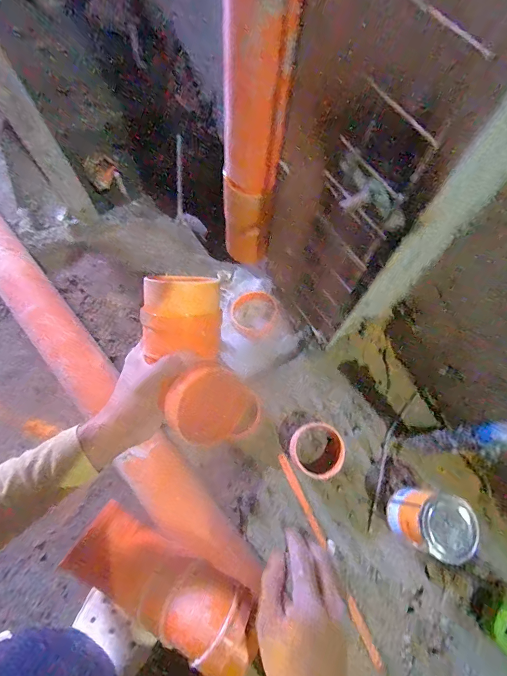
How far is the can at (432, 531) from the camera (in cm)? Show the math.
Edge pixels: (390, 497), (477, 550)
Real size ~ 14.9 cm
Apparent size = sqrt((477 - 390)**2 + (550 - 497)**2) = 102 px
Focal length ~ 360 px
Depth = focal length * real size / apparent size = 360 * 14.9 / 102 = 52.6 cm
